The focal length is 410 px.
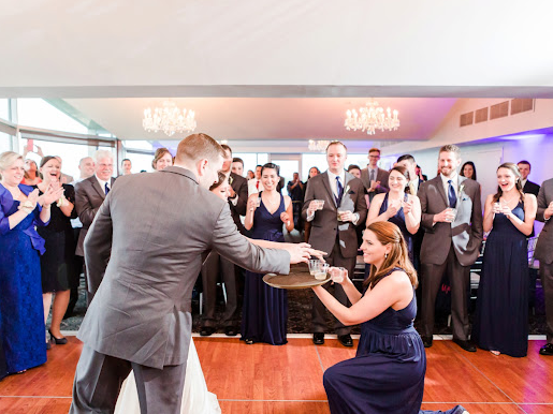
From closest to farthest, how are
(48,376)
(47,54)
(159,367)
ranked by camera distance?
(159,367), (48,376), (47,54)

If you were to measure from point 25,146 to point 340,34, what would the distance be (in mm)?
6004

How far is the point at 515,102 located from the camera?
8351mm

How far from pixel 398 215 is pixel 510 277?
109 cm

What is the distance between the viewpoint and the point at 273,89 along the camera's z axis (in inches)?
168

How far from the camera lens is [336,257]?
3866 millimetres

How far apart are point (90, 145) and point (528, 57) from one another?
8.94 metres

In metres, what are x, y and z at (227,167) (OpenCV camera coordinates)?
(-0.52, -0.41, 4.22)

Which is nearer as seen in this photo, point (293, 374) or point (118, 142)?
point (293, 374)

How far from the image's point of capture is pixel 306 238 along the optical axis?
5280 mm

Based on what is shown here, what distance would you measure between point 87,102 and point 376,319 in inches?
365

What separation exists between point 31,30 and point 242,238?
3.32 meters

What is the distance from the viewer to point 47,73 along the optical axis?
12.6ft

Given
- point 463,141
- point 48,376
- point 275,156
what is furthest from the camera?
point 275,156

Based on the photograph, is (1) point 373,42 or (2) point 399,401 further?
(1) point 373,42

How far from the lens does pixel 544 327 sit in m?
4.56

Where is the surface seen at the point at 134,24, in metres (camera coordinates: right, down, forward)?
(-1.32, -1.71, 3.73)

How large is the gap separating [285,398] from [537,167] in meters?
8.47

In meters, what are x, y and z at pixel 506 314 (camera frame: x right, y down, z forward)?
(2.04, 0.96, 3.73)

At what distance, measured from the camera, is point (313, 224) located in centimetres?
391

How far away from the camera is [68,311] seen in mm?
4466

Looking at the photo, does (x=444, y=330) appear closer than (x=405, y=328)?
No

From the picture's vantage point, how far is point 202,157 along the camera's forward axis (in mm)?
1793
